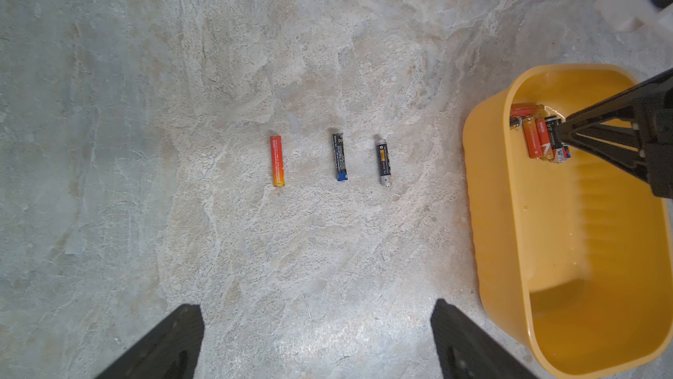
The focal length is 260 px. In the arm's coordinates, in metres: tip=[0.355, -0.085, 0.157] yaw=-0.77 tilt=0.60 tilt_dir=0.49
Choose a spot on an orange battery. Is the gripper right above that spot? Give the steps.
Orange battery: at (278, 177)
Going straight down, the gripper lands at: (288, 239)
Error right in the image ≈ -0.009 m
Error up in the image ≈ 0.052 m
Image right, in the arm's axes = (cos(yaw), sin(yaw)) = (cos(-0.77), sin(-0.77)) = (0.718, -0.696)
Image up, in the arm's axes = (-sin(yaw), cos(yaw)) = (0.696, 0.718)
Move = error right · image right + error up · image up = -0.009 · (0.718, -0.696) + 0.052 · (0.696, 0.718) = (0.030, 0.044) m
New position = tip + move = (0.355, -0.085) + (0.030, 0.044) = (0.385, -0.041) m
Distance to move = √(0.030² + 0.044²) = 0.053 m
Lined up (within 0.02 m)? 0.053 ≥ 0.02, so no
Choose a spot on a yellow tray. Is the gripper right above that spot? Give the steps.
Yellow tray: at (575, 260)
Going straight down, the gripper lands at: (288, 239)
Error right in the image ≈ 0.318 m
Error up in the image ≈ -0.032 m
Image right, in the arm's axes = (cos(yaw), sin(yaw)) = (cos(-0.77), sin(-0.77)) = (0.718, -0.696)
Image up, in the arm's axes = (-sin(yaw), cos(yaw)) = (0.696, 0.718)
Move = error right · image right + error up · image up = 0.318 · (0.718, -0.696) + (-0.032) · (0.696, 0.718) = (0.206, -0.244) m
New position = tip + move = (0.355, -0.085) + (0.206, -0.244) = (0.561, -0.329) m
Distance to move = √(0.206² + (-0.244)²) = 0.319 m
Lined up (within 0.02 m)? 0.319 ≥ 0.02, so no
